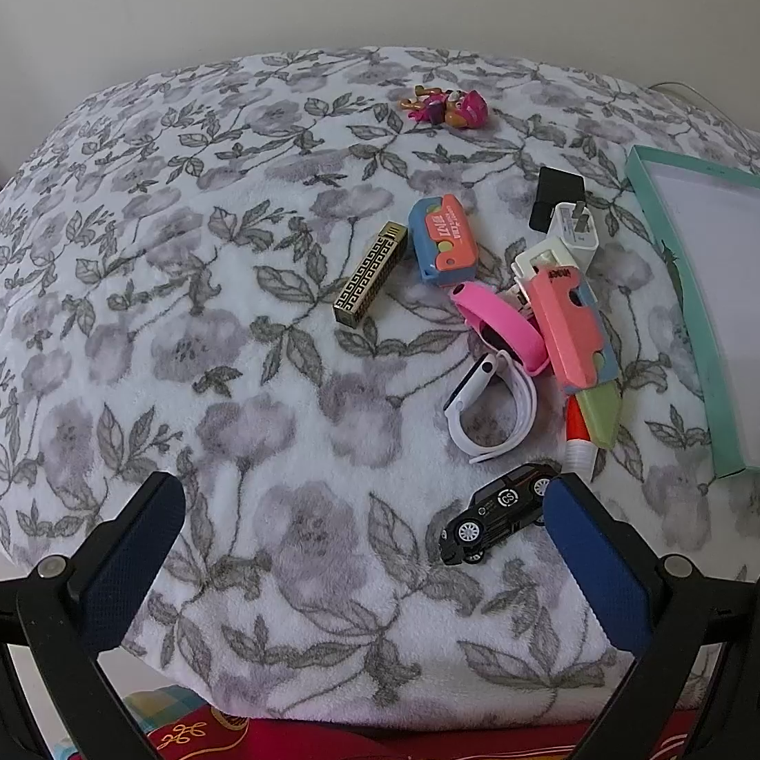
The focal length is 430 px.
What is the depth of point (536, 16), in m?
0.40
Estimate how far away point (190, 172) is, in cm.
39.1
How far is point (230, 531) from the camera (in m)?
0.23
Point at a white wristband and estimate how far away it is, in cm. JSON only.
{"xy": [492, 364], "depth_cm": 22.6}
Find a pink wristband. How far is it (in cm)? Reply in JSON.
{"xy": [480, 308], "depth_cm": 22.6}
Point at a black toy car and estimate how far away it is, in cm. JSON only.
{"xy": [511, 502], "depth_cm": 19.5}
